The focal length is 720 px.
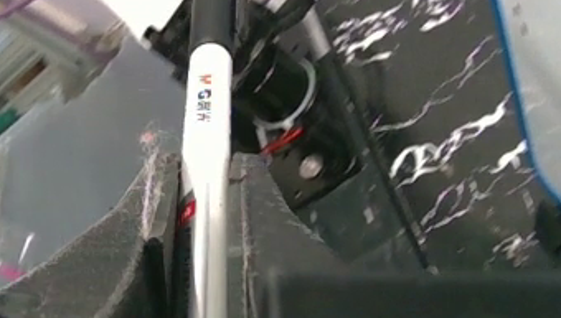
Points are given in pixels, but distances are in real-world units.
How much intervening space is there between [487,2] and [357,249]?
0.206 meters

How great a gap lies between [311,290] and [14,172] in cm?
92.4

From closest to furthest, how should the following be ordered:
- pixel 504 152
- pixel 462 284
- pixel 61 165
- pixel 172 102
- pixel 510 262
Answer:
pixel 462 284 → pixel 510 262 → pixel 504 152 → pixel 172 102 → pixel 61 165

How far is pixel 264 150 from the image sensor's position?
23.61 inches

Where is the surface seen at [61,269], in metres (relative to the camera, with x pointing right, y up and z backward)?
(-0.026, -0.013, -0.086)

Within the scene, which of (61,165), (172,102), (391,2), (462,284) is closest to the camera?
(462,284)

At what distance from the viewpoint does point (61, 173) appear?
0.818 metres

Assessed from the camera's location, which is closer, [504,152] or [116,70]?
[504,152]

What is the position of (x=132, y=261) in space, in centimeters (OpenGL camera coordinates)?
(-1.8, -1.2, -8.9)

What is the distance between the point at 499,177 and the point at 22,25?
23.86 inches

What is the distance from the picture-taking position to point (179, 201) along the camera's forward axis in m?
0.117

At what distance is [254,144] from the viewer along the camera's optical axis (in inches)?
24.02

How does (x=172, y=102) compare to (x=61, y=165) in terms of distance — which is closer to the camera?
(x=172, y=102)

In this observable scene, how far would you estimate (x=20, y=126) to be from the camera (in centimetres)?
94.4

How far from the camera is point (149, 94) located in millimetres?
770

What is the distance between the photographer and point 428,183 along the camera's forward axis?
49.6 cm

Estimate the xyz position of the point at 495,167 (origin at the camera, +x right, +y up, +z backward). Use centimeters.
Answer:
(13.7, -0.4, -46.8)

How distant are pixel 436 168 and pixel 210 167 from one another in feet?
1.244

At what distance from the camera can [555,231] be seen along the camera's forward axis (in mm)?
424

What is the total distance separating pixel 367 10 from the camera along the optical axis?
0.607 m

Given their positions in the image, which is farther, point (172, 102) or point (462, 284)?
point (172, 102)

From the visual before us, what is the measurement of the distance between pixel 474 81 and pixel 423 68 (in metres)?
0.046

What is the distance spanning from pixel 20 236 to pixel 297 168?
0.396 m
